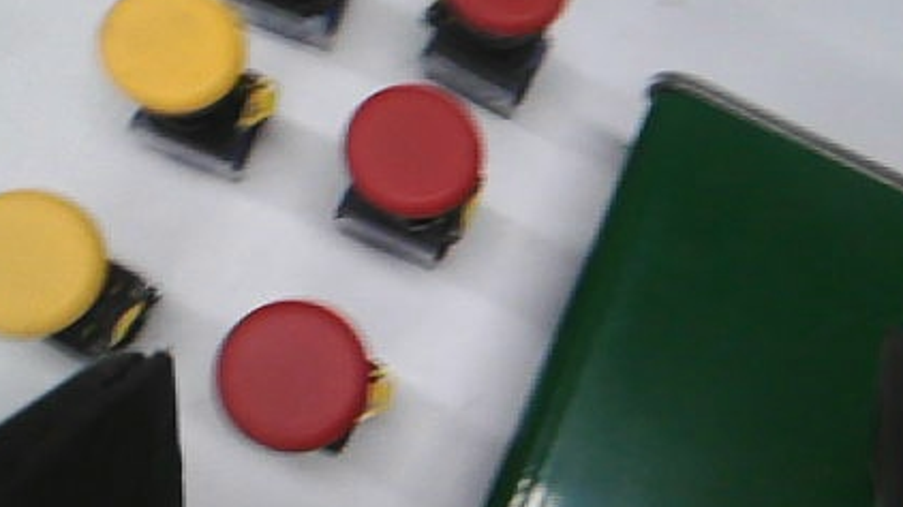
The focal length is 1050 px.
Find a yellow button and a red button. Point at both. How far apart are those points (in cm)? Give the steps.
Yellow button: pixel (26, 264), depth ≈ 25.8 cm
Red button: pixel (294, 371), depth ≈ 26.0 cm
Gap in the image plane ≈ 7.0 cm
Depth gap = 26.0 - 25.8 = 0.2 cm
Distance = √(gap in the image plane² + depth gap²) = √(7.0² + 0.2²) = 7.0 cm
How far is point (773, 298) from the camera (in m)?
0.291
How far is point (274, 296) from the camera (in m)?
0.338
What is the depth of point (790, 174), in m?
0.302
